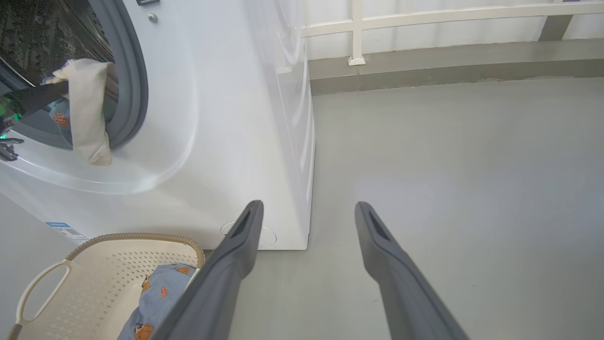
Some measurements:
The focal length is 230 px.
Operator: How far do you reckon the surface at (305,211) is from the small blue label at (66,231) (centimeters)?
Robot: 53.5 cm
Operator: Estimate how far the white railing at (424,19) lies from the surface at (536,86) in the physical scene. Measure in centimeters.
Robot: 47.7 cm
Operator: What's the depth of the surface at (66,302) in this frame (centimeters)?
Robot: 37.3 cm
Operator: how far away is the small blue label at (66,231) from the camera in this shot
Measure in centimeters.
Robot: 48.4 cm
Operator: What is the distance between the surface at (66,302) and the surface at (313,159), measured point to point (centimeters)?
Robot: 58.1 cm
